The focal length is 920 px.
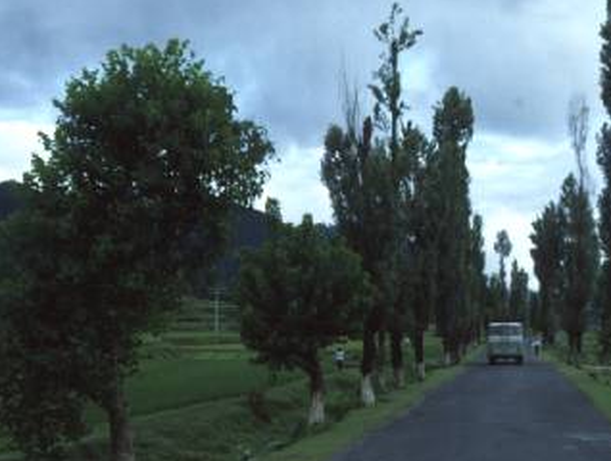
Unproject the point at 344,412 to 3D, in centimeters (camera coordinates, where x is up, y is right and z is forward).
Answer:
(-605, 131, 3019)

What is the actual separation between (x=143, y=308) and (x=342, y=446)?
7.89 meters

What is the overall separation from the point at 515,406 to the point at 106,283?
18.9 meters

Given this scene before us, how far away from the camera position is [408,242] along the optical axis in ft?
140

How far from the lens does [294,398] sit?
36171 mm

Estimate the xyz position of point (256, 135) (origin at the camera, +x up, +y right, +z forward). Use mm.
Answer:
(1461, -761, 14326)

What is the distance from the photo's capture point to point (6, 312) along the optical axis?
13.0 meters

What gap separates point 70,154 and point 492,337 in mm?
54413

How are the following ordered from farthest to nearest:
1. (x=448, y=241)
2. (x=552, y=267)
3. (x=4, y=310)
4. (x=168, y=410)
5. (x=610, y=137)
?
(x=552, y=267) > (x=448, y=241) > (x=610, y=137) > (x=168, y=410) > (x=4, y=310)

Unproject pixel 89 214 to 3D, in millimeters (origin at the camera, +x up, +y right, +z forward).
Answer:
(239, -3230, 13703)

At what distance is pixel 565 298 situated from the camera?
63.5 m

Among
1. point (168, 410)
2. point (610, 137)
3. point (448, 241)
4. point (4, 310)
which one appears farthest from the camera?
point (448, 241)

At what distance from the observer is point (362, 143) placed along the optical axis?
33575mm

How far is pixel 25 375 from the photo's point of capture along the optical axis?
12.9 m

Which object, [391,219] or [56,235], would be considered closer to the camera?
[56,235]

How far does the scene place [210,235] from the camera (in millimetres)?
14303

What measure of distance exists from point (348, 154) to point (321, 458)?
16.4m

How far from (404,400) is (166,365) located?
17.8 m

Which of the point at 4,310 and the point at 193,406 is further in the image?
the point at 193,406

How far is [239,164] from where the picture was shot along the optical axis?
1392 cm

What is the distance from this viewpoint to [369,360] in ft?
108

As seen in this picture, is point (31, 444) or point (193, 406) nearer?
point (31, 444)

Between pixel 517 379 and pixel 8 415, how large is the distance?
35.1m
